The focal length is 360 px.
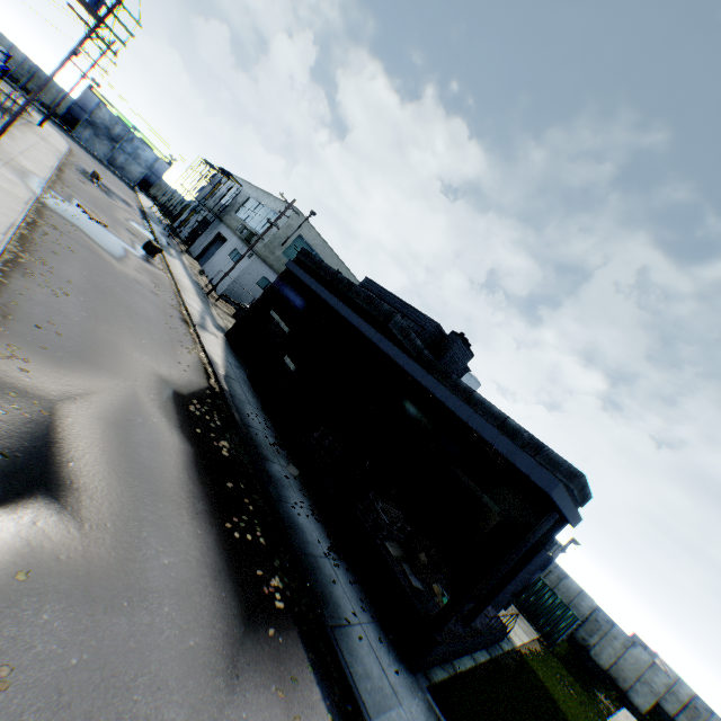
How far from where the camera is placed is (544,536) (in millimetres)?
11320

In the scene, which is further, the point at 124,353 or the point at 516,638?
the point at 516,638

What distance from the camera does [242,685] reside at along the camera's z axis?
580 cm

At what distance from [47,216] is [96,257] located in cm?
249

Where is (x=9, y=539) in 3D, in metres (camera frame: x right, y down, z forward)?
(-4.85, 2.47, 4.98)

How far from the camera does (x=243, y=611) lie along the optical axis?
698 centimetres

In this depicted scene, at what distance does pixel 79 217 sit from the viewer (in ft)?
64.0

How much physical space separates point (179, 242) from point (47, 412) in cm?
3754

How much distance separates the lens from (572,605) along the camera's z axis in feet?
86.3

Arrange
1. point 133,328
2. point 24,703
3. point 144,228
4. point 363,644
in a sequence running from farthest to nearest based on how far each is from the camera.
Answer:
point 144,228 > point 133,328 > point 363,644 > point 24,703

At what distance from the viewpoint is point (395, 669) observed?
341 inches

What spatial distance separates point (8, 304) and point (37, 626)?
26.7ft

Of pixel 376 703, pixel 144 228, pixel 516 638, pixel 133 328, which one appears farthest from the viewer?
pixel 144 228

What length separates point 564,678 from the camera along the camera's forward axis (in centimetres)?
1848

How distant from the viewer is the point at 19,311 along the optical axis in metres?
9.16

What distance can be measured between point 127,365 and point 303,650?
357 inches

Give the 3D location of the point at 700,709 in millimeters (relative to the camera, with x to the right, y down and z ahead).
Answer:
(27058, 27776, 28719)

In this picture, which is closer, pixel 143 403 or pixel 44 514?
pixel 44 514

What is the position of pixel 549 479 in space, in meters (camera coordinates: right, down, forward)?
(4.21, 2.65, 8.05)

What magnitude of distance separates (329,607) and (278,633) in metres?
1.81

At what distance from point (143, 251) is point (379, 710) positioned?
26967 millimetres

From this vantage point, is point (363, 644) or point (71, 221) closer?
point (363, 644)

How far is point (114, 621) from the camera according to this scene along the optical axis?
16.9 ft
